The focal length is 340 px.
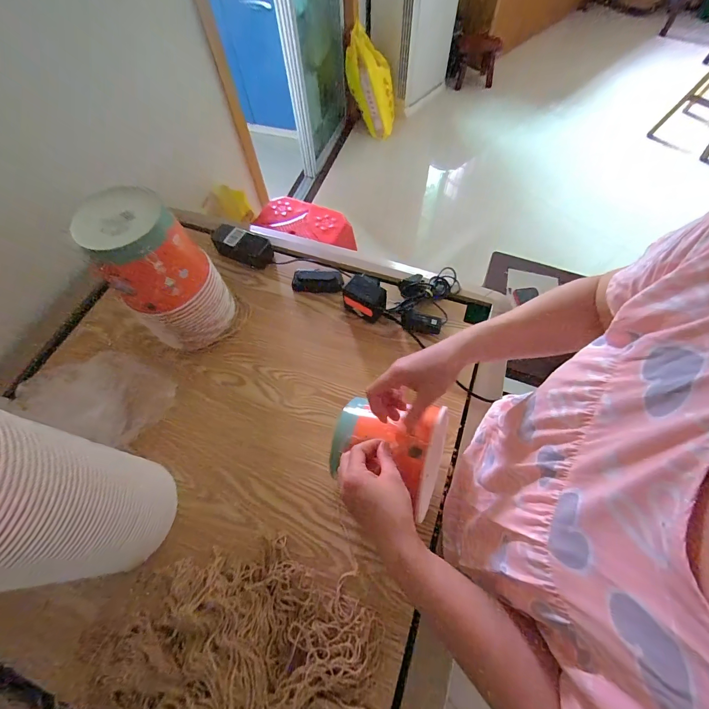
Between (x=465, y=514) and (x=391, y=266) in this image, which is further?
(x=391, y=266)

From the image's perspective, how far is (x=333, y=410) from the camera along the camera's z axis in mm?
614

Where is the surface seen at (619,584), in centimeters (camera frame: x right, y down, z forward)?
(16.9, 14.7, 22.0)

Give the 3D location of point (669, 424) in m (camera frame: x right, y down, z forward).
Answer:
(0.205, 0.046, 0.224)

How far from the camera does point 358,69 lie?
1919 mm

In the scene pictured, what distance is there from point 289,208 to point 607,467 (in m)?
1.094

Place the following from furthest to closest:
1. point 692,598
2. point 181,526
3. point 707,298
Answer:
point 181,526, point 707,298, point 692,598

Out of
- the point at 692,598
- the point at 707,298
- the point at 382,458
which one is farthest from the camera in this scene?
the point at 382,458

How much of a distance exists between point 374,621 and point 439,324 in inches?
19.16

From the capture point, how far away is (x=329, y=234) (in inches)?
42.27

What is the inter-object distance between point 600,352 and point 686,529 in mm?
155

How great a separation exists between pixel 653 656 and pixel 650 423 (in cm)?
13.4

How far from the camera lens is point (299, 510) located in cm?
53.4

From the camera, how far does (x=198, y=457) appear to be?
0.576 m

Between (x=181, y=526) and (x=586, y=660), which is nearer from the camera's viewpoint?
(x=586, y=660)

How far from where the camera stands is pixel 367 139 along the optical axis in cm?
228.5

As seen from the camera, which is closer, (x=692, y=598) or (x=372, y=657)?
(x=692, y=598)

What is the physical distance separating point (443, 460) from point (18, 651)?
2.132 ft

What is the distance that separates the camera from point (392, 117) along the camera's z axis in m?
1.922

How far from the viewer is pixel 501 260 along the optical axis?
1.196m

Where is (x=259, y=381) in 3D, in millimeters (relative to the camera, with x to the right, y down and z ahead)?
(-174, 50, 635)

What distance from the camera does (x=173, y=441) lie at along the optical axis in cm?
58.7

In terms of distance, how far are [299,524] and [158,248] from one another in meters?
0.465
